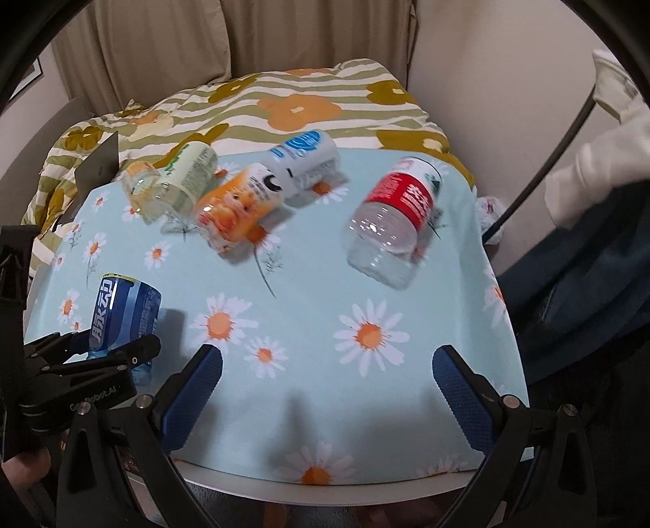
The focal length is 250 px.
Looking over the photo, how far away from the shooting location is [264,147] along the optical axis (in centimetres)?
61.0

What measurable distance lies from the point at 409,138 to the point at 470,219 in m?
0.331

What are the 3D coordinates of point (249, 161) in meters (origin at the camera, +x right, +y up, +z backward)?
(-0.110, 0.166, -0.319)

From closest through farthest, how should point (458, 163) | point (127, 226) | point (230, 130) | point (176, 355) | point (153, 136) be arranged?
point (176, 355)
point (127, 226)
point (458, 163)
point (230, 130)
point (153, 136)

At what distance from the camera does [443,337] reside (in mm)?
204

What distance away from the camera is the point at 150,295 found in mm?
175

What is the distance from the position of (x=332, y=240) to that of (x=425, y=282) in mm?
103

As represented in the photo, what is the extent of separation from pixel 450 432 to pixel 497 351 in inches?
3.10

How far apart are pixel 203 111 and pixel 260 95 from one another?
292mm

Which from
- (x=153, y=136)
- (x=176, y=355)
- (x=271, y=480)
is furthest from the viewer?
(x=153, y=136)

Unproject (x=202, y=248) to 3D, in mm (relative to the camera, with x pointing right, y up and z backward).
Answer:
(-136, 31, -252)

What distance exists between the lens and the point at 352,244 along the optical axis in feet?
0.813

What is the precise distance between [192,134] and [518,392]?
3.425ft

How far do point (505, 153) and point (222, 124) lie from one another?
0.884 metres

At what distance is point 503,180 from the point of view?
1.837ft

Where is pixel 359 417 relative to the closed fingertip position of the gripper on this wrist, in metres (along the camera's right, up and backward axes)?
(0.025, -0.075, -0.046)

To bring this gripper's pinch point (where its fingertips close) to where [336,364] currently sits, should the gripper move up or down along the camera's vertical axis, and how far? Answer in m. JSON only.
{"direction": "down", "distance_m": 0.036}

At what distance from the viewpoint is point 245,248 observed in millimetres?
251

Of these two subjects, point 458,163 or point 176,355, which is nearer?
point 176,355

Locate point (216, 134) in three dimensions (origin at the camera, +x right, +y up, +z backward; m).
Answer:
(-0.341, 0.445, -0.635)

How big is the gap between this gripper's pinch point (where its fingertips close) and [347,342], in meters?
0.081

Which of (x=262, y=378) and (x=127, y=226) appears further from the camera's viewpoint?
(x=127, y=226)

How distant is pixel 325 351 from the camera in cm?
20.2

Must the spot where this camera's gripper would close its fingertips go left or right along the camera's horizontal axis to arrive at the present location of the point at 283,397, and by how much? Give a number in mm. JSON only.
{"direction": "left", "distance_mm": 35}

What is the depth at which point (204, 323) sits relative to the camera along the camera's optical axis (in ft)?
0.699

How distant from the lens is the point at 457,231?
24.7 centimetres

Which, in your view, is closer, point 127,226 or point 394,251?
point 394,251
